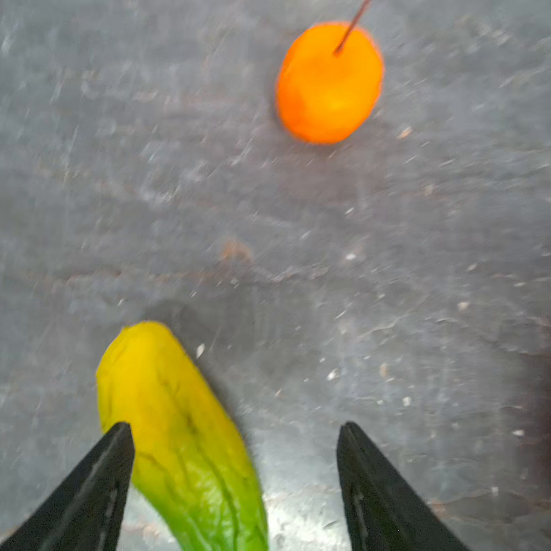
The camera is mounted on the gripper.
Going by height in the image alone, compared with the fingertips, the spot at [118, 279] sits higher.
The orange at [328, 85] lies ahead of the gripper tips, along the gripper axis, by 129 mm.
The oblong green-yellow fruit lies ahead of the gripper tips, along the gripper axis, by 18 mm.
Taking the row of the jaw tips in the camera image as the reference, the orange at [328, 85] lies above it.
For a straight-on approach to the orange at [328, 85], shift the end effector 56 mm right and 96 mm up.
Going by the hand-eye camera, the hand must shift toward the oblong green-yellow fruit down.
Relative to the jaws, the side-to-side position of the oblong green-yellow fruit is 14 mm left.
